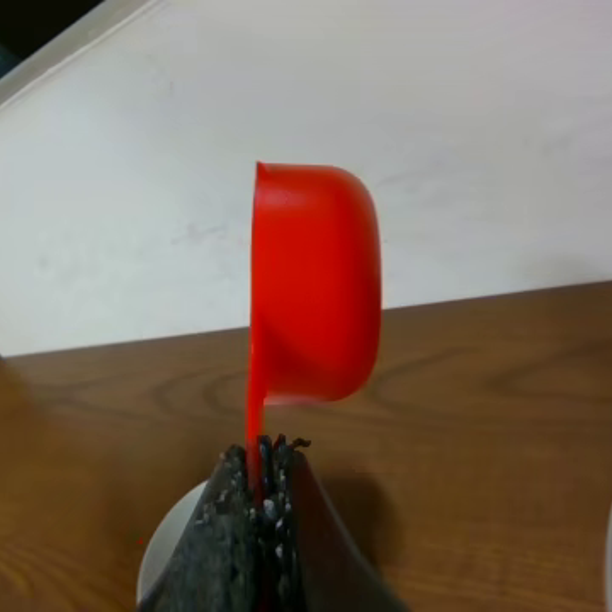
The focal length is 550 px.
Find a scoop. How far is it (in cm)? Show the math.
Pixel: (313, 332)
Endpoints: (253, 305), (380, 309)
Apparent size = √((380 − 253)² + (309 − 305)²) = 127 px
True size ≈ 2.5 cm
Distance = focal length × true size ÷ apparent size = 550 × 2.5 ÷ 127 = 10.8 cm
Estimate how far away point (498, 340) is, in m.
0.473
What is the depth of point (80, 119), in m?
0.575
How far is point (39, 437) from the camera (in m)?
0.755
